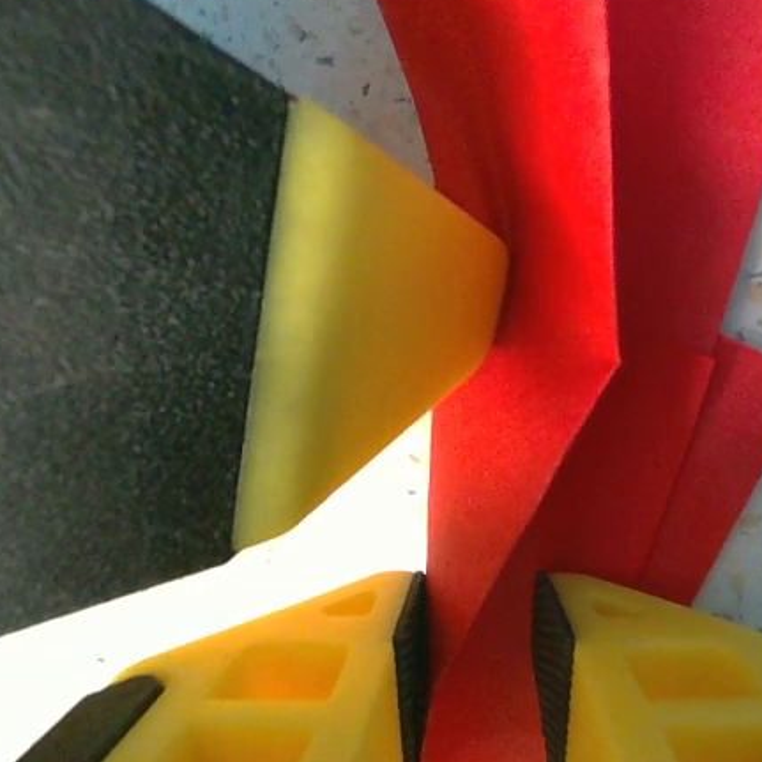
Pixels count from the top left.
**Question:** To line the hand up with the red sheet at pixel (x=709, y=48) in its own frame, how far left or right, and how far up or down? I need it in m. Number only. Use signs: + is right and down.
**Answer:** 0.026, -0.068

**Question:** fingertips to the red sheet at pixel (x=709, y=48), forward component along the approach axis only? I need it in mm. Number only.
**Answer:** 19

